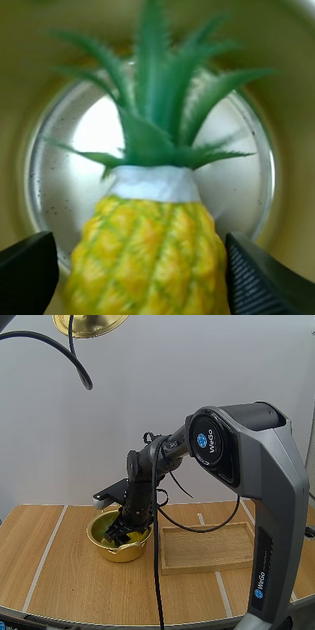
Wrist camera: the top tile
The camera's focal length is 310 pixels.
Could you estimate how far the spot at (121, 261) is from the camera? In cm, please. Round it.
9
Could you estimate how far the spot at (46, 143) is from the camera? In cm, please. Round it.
16
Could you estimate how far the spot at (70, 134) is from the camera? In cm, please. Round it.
16
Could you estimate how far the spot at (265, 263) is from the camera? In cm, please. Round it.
9
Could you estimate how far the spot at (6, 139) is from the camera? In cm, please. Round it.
14
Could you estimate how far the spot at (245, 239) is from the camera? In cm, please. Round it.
11
